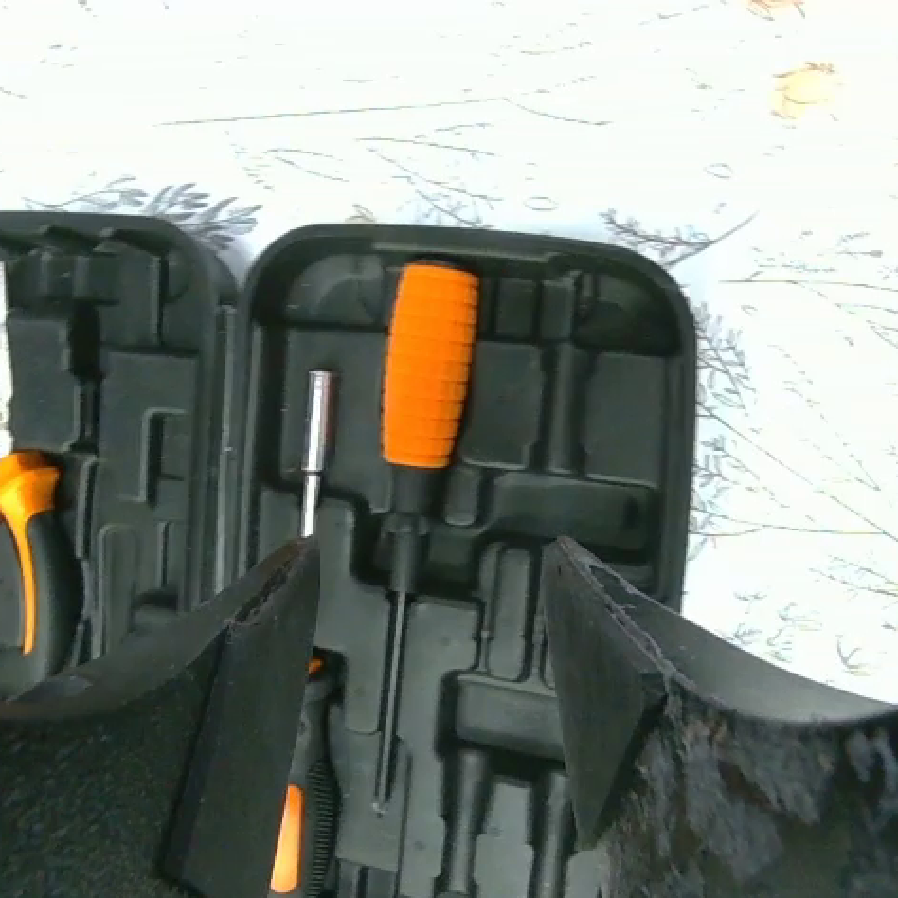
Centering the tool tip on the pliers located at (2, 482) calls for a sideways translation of 6 inches to the left.
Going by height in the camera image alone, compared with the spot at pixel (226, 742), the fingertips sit higher.
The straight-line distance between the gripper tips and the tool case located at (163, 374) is 6 inches.
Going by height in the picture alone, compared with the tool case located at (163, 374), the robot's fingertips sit lower.
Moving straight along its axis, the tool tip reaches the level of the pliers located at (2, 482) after 4 inches.
